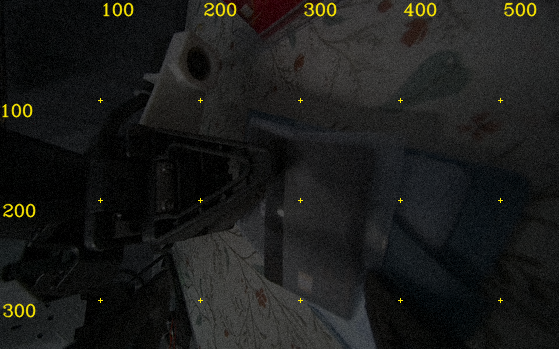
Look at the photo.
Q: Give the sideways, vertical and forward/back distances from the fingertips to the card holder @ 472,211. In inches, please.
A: 2.8 right / 1.8 up / 0.3 back
